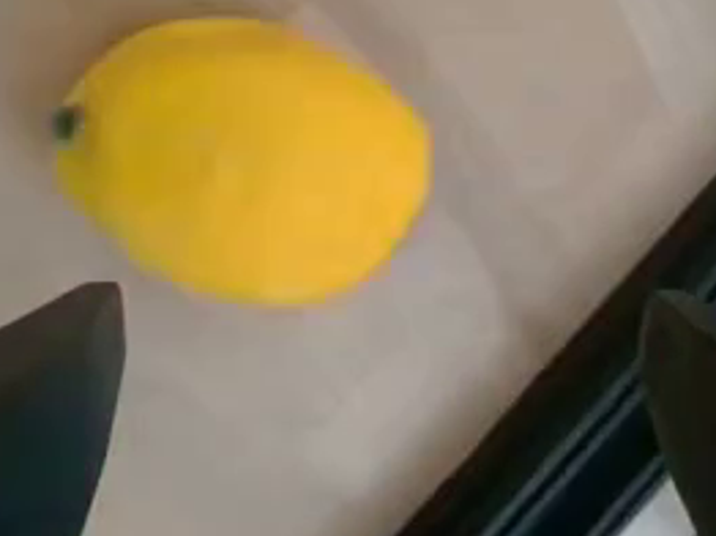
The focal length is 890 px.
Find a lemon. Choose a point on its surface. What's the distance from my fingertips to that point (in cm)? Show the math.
Where the fingertips would meet: at (398, 317), depth ≈ 10.9 cm
Lemon: at (244, 157), depth ≈ 14.1 cm
Forward = object depth − fingertip depth = 14.1 − 10.9 = 3.2 cm
Right of the fingertips ≈ -2.1 cm
Down from the fingertips ≈ -2.0 cm
Distance = √(forward² + right² + down²) = √(3.2² + (-2.1)² + (-2.0)²) = 4.3 cm
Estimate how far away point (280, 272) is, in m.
0.15
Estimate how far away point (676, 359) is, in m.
0.10
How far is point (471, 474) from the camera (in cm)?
27.4
